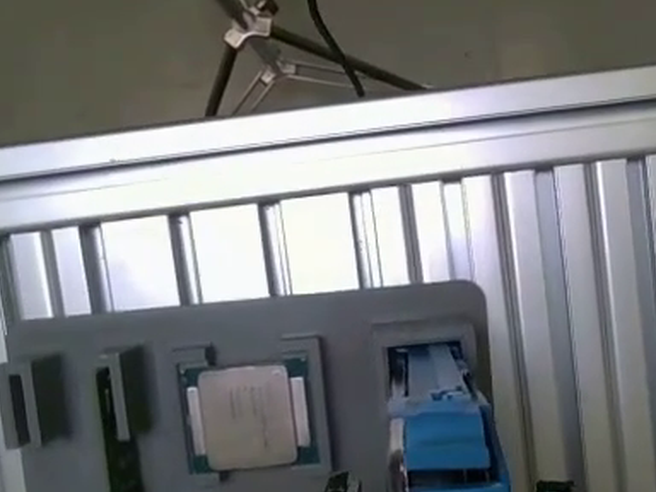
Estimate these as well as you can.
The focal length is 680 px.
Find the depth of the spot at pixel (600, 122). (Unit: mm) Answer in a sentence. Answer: The camera sees the spot at pixel (600, 122) at a depth of 285mm.
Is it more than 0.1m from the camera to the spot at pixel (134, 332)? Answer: Yep
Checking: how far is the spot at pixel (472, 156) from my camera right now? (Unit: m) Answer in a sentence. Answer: Measured from the camera, the spot at pixel (472, 156) is 0.289m away.
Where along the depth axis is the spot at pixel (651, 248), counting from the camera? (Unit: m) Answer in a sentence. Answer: Measured from the camera, the spot at pixel (651, 248) is 0.282m away.
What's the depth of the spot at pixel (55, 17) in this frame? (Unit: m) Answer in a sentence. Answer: The camera sees the spot at pixel (55, 17) at a depth of 1.157m.
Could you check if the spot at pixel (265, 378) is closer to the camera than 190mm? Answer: Nope
